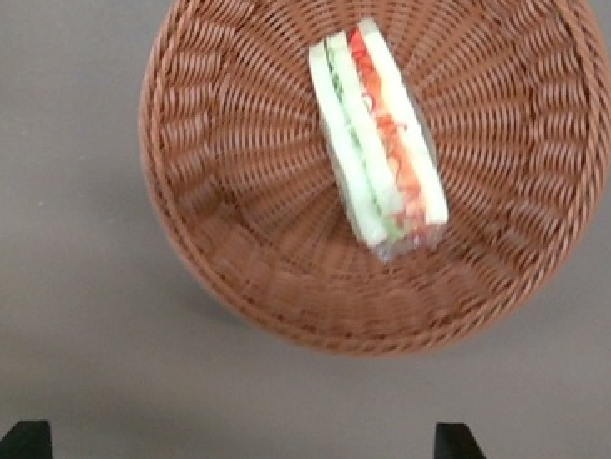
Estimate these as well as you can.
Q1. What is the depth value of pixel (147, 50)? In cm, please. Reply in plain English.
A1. Measured from the camera, pixel (147, 50) is 44.8 centimetres away.

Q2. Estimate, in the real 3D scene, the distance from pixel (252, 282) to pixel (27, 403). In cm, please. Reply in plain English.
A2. distance from pixel (252, 282) to pixel (27, 403) is roughly 22.6 centimetres

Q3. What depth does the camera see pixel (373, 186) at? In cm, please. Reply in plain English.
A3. From the viewpoint of this photo, pixel (373, 186) is 35.0 centimetres away.

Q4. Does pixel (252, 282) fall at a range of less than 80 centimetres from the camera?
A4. Yes

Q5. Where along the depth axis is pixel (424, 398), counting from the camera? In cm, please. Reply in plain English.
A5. The camera is separated from pixel (424, 398) by 50.3 centimetres.

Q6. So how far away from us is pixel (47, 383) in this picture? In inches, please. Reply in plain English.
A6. Pixel (47, 383) appears at a camera distance of 20.2 inches.

